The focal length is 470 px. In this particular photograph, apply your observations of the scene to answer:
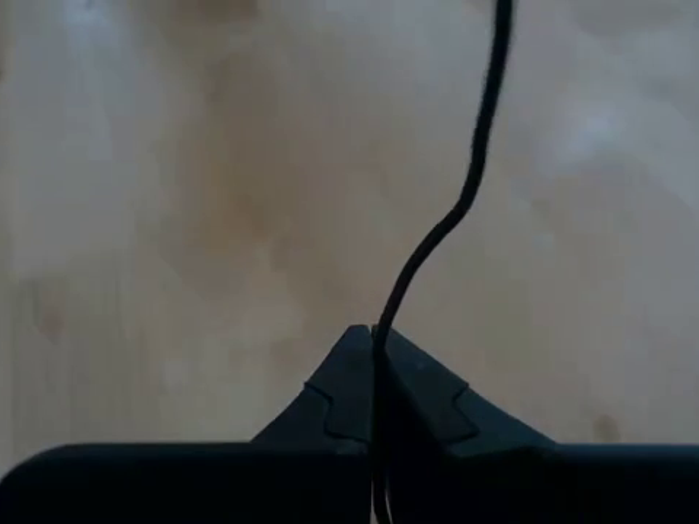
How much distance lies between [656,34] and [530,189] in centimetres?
12.0

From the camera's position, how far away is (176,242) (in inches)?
6.38

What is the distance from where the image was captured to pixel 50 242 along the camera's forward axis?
16.4 centimetres

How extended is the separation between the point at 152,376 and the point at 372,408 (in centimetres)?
9.1

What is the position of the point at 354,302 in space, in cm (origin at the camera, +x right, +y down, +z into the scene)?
(0.1, 1.2, 14.7)

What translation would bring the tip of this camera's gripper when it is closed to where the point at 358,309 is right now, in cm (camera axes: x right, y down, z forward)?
(-0.2, -0.4, 3.6)

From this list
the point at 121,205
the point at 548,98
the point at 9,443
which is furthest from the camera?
the point at 548,98

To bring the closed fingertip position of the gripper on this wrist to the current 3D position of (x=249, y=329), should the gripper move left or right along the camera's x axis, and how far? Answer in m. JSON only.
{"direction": "left", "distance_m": 0.035}

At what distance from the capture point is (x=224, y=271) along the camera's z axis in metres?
0.15

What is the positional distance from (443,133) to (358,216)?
0.175ft

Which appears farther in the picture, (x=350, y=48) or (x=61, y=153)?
(x=350, y=48)

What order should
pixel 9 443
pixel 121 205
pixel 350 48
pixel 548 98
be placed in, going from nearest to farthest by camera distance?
pixel 9 443 < pixel 121 205 < pixel 548 98 < pixel 350 48

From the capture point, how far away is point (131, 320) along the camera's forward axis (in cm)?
14.5

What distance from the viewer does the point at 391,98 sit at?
0.20 metres

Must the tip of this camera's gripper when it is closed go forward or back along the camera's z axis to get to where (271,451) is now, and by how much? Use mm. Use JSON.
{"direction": "back", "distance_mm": 75}

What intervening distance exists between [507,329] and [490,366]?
0.01 meters

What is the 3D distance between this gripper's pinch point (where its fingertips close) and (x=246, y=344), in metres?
0.05

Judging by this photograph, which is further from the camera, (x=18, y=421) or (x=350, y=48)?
(x=350, y=48)

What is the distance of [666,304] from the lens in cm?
14.4

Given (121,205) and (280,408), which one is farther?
(121,205)

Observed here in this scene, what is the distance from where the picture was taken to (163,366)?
0.14m

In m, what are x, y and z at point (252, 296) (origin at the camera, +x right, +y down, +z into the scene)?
(-0.031, 0.011, 0.149)

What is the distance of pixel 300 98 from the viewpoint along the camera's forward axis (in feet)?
0.67

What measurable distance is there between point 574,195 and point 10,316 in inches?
7.61

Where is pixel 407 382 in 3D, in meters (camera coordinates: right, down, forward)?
(0.009, 0.019, 0.076)

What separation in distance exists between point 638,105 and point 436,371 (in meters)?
0.17

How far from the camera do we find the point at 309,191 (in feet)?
0.57
